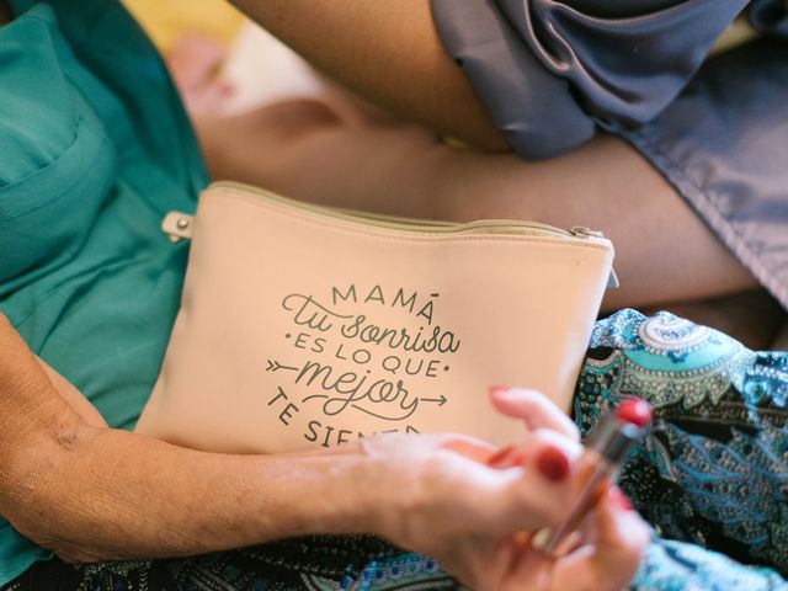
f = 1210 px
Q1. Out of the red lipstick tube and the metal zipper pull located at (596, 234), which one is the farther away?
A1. The metal zipper pull.

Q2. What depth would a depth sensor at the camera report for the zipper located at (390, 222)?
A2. 62.3 cm.

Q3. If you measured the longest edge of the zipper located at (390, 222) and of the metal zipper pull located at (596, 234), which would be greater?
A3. The zipper.

